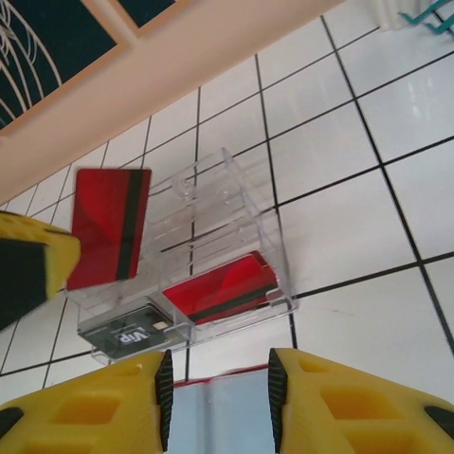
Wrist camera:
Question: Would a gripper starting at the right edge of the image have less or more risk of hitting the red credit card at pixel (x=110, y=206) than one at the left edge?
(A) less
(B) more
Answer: (A) less

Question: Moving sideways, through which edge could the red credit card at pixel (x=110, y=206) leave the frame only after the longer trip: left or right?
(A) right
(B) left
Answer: (A) right

